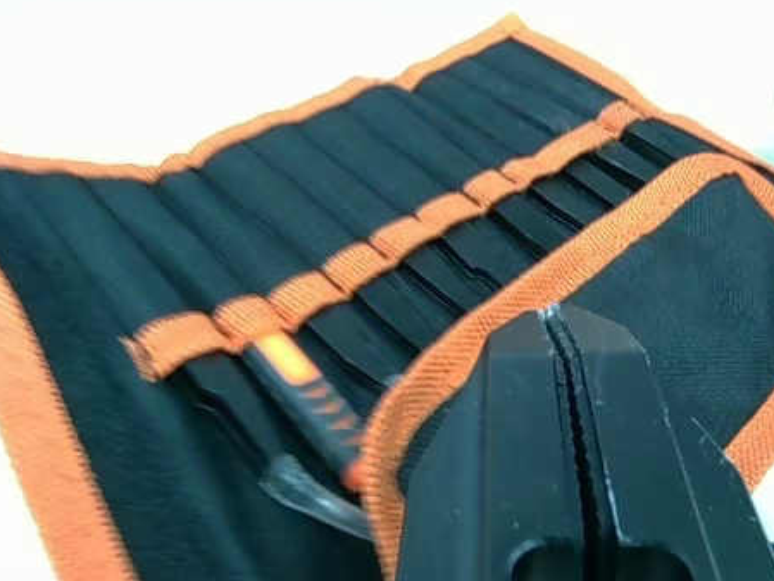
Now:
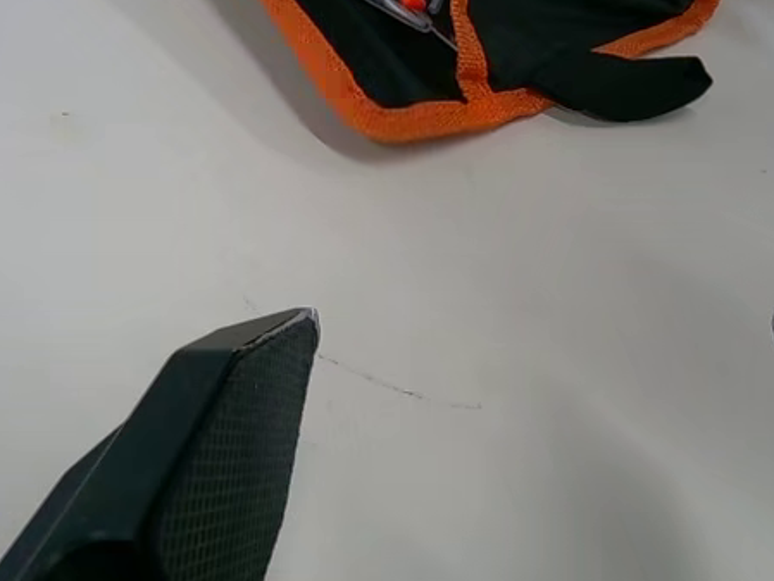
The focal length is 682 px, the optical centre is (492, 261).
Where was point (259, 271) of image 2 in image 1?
out of view
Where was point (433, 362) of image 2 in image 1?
out of view
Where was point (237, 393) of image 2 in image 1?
on the gripper
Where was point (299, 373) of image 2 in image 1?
on the gripper
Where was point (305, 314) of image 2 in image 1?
on the gripper
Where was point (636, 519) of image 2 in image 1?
out of view
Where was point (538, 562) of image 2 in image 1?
out of view
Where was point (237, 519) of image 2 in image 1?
on the gripper
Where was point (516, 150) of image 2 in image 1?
hidden
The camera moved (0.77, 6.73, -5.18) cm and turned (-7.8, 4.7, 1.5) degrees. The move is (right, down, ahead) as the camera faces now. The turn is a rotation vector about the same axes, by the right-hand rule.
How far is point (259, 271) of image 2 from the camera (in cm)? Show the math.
In image 1: out of view, so can't triangulate
Depth by eye ≈ 15.5 cm
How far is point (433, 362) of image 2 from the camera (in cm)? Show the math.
In image 1: out of view, so can't triangulate
Depth by eye ≈ 14.9 cm
